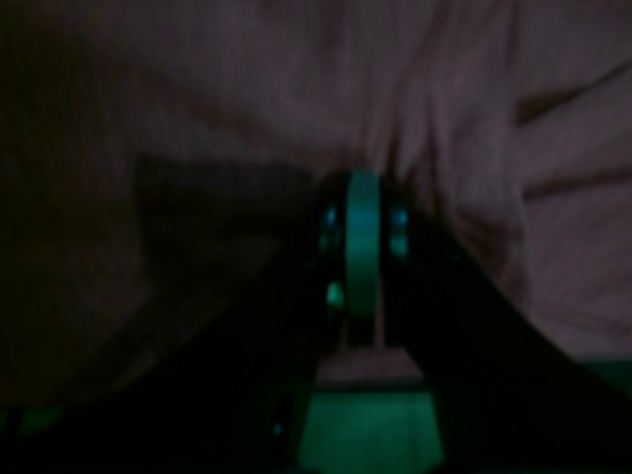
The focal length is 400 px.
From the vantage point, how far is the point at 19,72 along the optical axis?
0.355ft

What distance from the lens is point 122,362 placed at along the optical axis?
0.448ft

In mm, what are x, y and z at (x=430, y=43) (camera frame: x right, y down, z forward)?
(32, -54, 108)

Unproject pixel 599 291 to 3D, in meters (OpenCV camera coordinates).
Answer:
(0.107, 0.021, 0.137)

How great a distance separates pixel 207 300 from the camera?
130 mm

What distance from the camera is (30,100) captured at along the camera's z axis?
111 mm

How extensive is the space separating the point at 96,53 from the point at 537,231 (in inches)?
5.48

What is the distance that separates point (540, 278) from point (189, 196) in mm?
120

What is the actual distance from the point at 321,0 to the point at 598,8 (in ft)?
0.267

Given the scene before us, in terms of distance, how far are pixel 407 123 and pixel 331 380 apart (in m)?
0.094

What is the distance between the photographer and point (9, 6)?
103 mm

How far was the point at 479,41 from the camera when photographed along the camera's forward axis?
108 mm

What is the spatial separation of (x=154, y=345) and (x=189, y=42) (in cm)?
9.1

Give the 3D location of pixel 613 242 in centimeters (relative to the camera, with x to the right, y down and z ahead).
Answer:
(10.8, 0.2, 13.1)

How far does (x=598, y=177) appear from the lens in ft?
0.402

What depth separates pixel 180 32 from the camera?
106mm

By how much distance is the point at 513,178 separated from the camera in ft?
0.397

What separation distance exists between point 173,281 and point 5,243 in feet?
0.146
